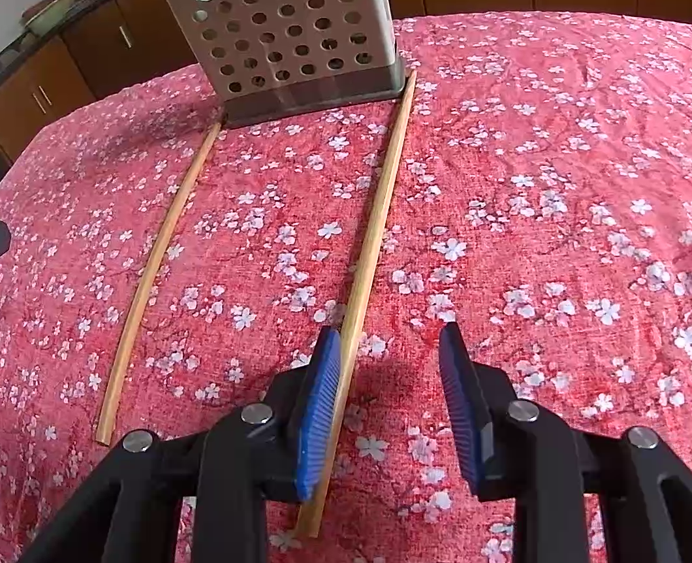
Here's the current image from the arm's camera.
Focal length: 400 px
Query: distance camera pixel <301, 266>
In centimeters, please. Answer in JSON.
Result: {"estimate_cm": 18.0}
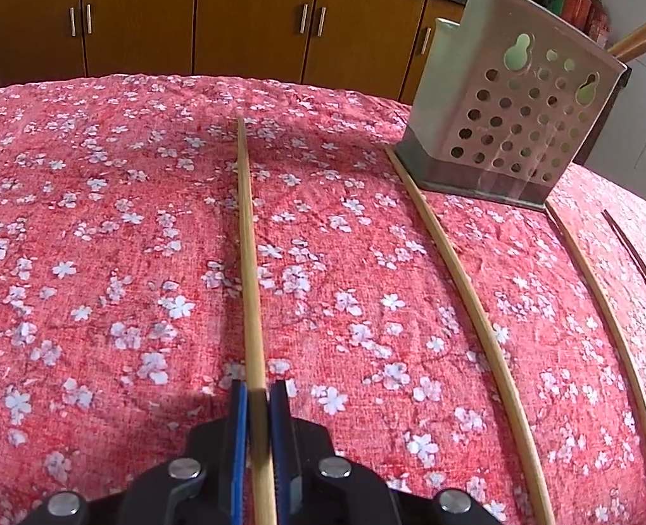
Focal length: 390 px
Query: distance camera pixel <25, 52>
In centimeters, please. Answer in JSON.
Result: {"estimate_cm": 91.5}
